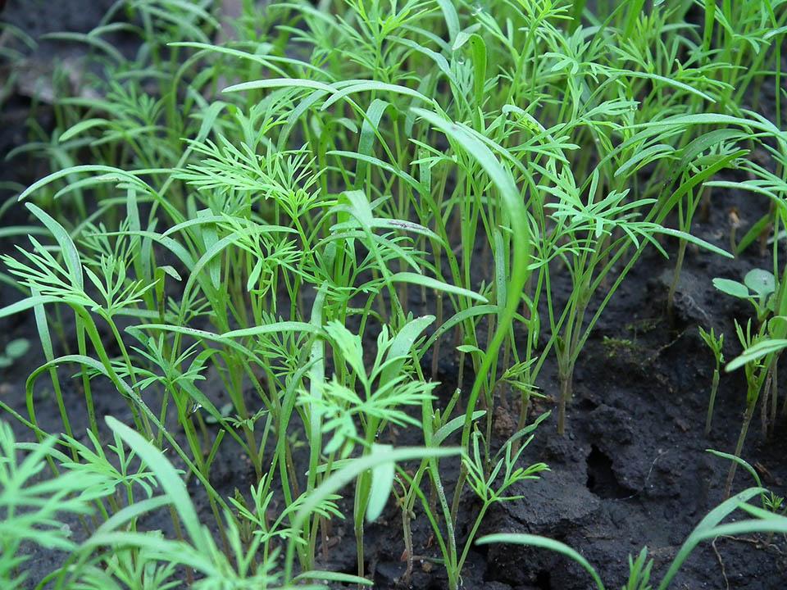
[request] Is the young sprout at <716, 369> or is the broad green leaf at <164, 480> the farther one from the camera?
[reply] The young sprout.
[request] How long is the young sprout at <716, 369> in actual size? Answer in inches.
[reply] 1.1in.
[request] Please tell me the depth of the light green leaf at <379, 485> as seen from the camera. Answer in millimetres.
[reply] 227mm.
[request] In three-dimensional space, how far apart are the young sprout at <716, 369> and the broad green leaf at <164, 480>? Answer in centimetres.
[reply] 14.4cm.
